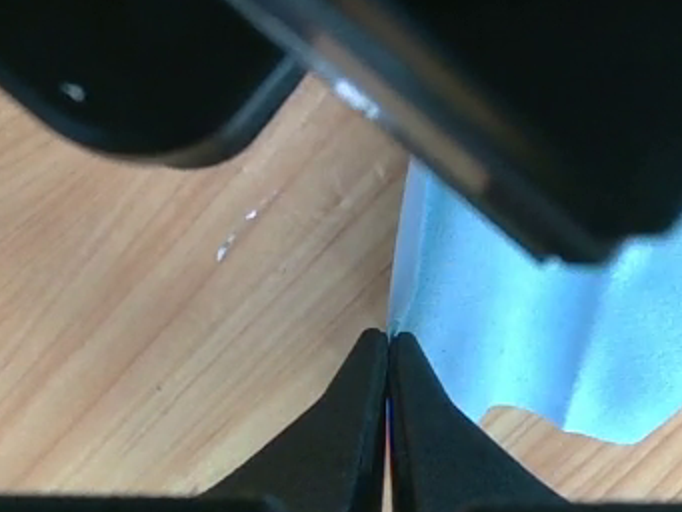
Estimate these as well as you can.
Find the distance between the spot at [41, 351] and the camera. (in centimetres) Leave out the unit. 17.8
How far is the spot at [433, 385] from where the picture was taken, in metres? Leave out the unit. 0.108
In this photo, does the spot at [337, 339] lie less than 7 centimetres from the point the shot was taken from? no
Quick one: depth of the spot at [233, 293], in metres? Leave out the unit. 0.166
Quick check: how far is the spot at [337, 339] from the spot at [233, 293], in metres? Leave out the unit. 0.022
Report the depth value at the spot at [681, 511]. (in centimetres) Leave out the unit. 3.3
